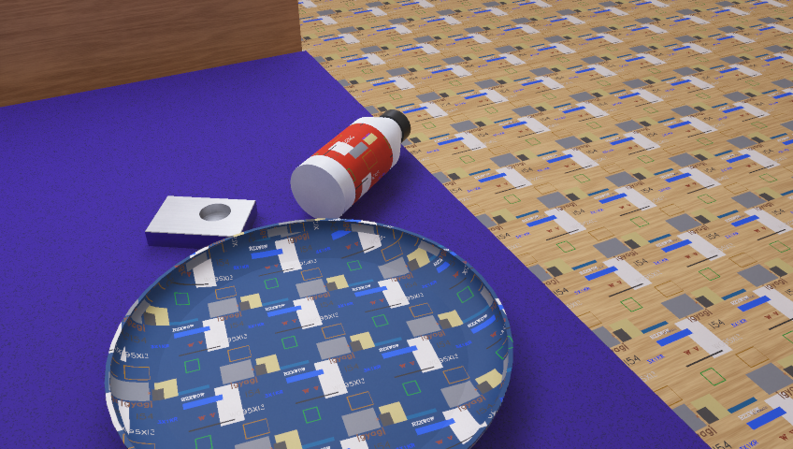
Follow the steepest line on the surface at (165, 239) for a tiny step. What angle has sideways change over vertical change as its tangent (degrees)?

0 deg

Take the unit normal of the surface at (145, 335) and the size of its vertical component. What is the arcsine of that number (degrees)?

64 deg

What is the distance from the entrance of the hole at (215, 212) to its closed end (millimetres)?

8 millimeters

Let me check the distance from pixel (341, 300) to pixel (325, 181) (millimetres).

102 millimeters

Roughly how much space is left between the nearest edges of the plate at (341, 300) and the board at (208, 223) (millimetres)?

10 millimeters

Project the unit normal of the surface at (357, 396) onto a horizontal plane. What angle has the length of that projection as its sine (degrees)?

0 deg

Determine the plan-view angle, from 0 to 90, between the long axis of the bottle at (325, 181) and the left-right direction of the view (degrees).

61 deg

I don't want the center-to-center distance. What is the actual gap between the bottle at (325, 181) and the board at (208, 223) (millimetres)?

29 millimeters

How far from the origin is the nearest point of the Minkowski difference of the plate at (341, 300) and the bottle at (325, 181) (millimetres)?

18 millimeters

